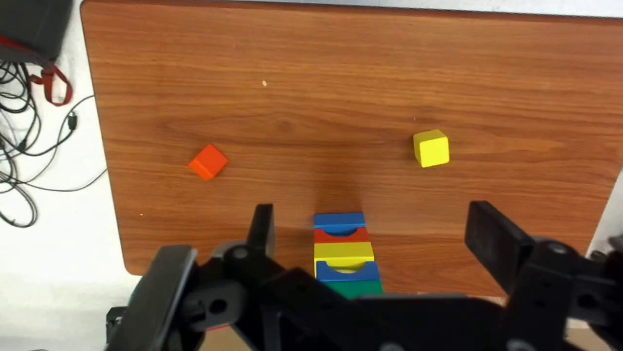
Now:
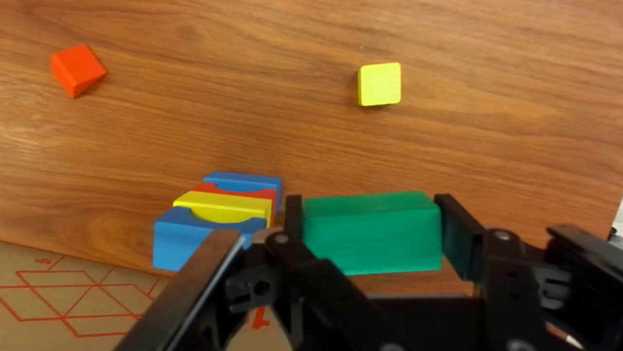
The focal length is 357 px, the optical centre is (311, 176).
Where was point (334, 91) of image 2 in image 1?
[396, 151]
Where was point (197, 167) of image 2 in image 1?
[301, 213]
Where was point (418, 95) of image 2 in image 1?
[459, 146]
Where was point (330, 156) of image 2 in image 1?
[396, 194]
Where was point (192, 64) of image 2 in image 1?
[289, 146]
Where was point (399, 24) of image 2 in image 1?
[441, 99]
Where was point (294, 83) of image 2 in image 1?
[366, 149]
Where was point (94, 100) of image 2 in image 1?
[221, 179]
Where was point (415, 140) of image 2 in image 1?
[457, 176]
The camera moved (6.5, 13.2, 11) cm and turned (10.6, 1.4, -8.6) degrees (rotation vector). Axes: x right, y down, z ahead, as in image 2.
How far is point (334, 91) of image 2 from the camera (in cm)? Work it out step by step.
In image 1: (396, 151)
Lens distortion: small
Corrected for the turn = (396, 151) rotated by (-10.6, -1.4, 8.6) degrees = (385, 229)
Parallax in y = 229 - 91 = 138 px
Pixels from centre = 229 - 176 = 53 px
Depth = (focal length * move down - pixels from centre * move ahead) / parallax = (357 * 13.2 - 53 * 11) / 138 = (4712.4 - 583) / 138 = 4129.4 / 138 = 29.9 cm
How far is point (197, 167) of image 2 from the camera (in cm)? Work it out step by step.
In image 1: (301, 213)
Lens distortion: small
Corrected for the turn = (301, 213) rotated by (-10.6, -1.4, 8.6) degrees = (281, 279)
Parallax in y = 279 - 167 = 112 px
Pixels from centre = 279 - 176 = 103 px
Depth = (focal length * move down - pixels from centre * move ahead) / parallax = (357 * 13.2 - 103 * 11) / 112 = (4712.4 - 1133) / 112 = 3579.4 / 112 = 32.0 cm
